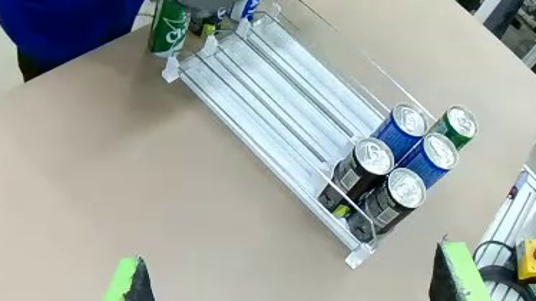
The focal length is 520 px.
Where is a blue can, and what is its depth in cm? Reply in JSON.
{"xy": [433, 159], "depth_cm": 60.6}
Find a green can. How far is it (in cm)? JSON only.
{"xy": [159, 46], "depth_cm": 73.8}
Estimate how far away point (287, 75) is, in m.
0.806
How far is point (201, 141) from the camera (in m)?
0.694
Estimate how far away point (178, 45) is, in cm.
74.4
